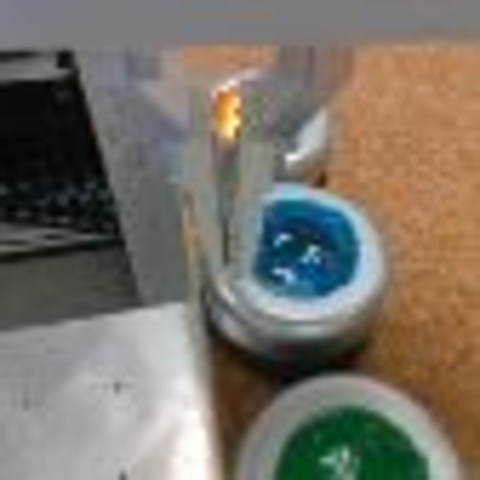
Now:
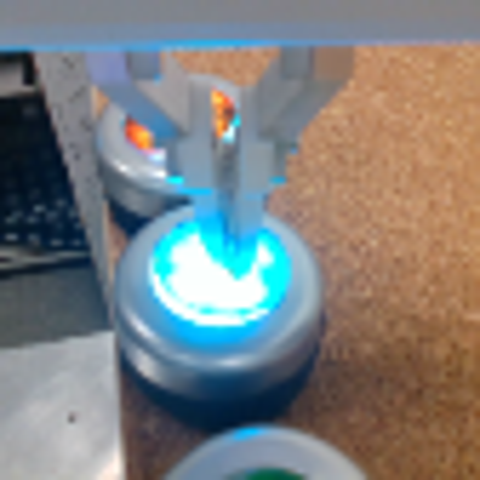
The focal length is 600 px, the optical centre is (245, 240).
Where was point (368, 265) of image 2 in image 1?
[420, 241]
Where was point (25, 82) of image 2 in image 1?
[59, 66]
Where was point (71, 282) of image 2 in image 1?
[101, 263]
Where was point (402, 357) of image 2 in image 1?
[452, 321]
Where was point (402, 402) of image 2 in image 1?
[453, 360]
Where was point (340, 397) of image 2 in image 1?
[397, 355]
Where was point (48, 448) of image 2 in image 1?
[96, 415]
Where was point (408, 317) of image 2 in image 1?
[457, 287]
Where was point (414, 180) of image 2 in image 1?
[460, 164]
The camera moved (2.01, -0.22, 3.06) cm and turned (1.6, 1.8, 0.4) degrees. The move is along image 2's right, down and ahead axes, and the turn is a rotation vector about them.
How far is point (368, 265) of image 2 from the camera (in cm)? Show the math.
Same point in image 1: (420, 241)
Lens distortion: small
Corrected for the turn = (420, 241) rotated by (-1.6, -1.8, -0.4) degrees = (400, 257)
Parallax in x = 400 - 368 = 32 px
Pixels from centre = 400 - 245 = 155 px
Depth = (focal length × move right - pixels from centre × move ahead) / parallax = (600 × 2.01 - 155 × 3.06) / 32 = (1206 - 474.3) / 32 = 731.7 / 32 = 22.9 cm
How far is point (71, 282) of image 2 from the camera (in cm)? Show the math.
Same point in image 1: (101, 263)
Lens distortion: small
Corrected for the turn = (101, 263) rotated by (-1.6, -1.8, -0.4) degrees = (81, 281)
Parallax in x = 81 - 71 = 10 px
Pixels from centre = 81 - 245 = -164 px
Depth = (focal length × move right - pixels from centre × move ahead) / parallax = (600 × 2.01 - (-164) × 3.06) / 10 = (1206 - (-501.84)) / 10 = 1707.84 / 10 = 170.8 cm
